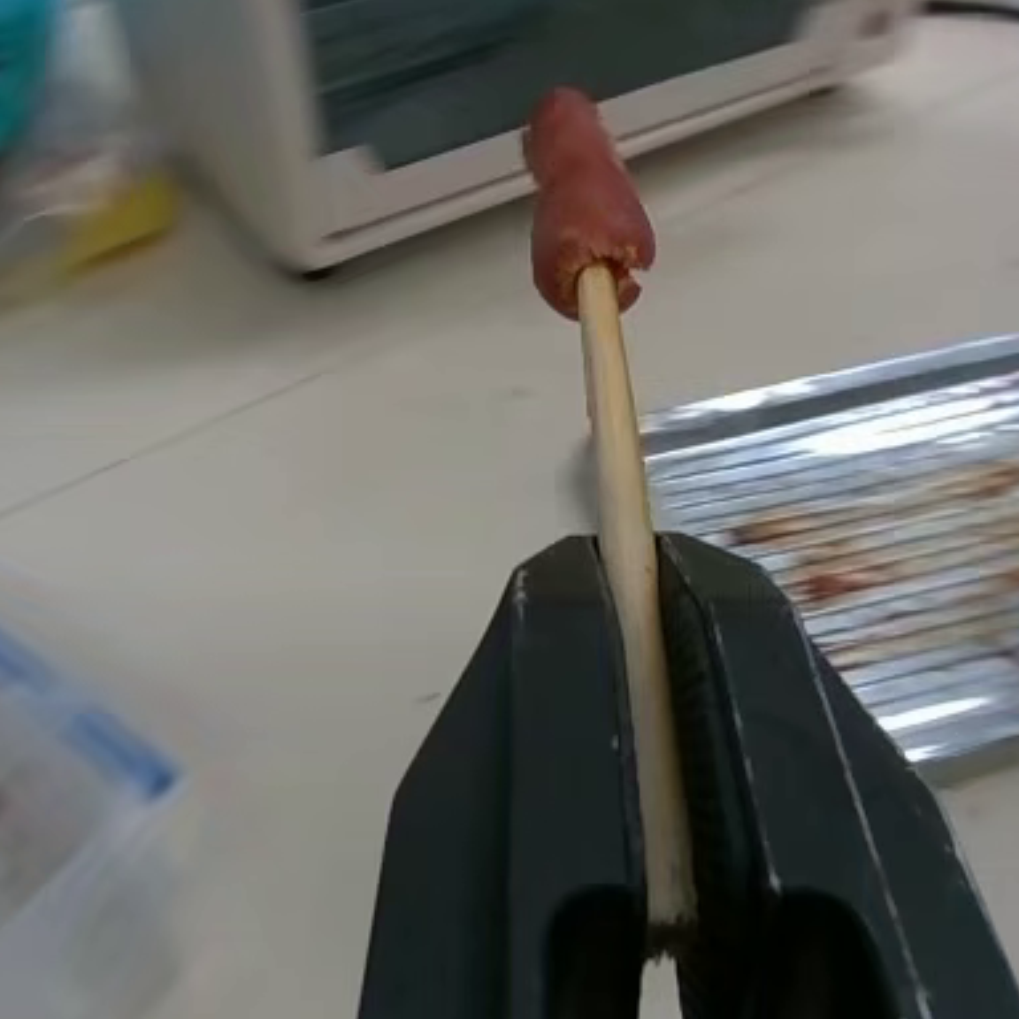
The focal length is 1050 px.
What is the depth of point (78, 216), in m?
0.421
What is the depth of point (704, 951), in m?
0.065
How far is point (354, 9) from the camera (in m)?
0.321
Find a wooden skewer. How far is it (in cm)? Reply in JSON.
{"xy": [622, 494], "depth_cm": 10.0}
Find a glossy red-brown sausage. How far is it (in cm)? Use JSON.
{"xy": [593, 221], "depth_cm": 13.1}
